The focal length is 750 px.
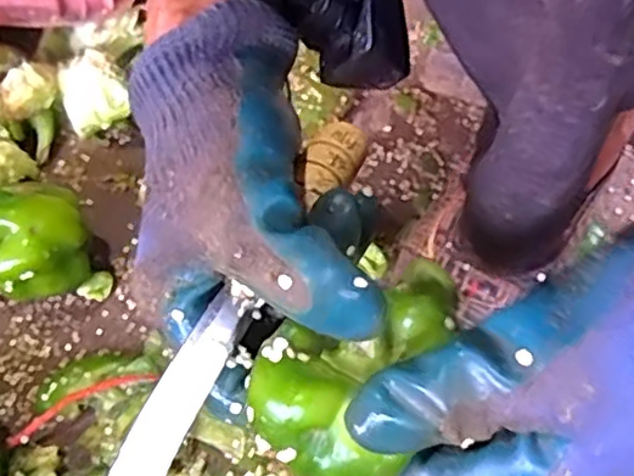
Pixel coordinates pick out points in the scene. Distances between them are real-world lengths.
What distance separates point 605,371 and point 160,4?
0.192 m

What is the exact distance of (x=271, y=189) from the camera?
0.792 ft

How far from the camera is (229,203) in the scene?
0.238m

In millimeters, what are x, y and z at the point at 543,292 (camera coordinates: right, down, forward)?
(65, 17, 221)

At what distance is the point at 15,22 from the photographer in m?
0.549

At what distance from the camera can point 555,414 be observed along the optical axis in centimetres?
21.0

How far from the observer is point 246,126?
25.6cm

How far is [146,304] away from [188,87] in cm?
7.8

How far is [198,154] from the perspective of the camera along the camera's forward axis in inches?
9.87

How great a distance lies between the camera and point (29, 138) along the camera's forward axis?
1.738 ft

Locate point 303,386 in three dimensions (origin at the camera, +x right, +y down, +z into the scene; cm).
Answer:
(-0.5, 4.9, 24.0)

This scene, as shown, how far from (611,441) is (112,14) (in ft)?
1.524

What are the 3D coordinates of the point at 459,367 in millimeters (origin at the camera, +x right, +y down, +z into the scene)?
(40, 38, 217)

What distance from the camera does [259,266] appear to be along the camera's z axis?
0.236 m

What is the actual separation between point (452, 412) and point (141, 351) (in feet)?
0.915

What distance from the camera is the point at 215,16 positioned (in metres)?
0.262
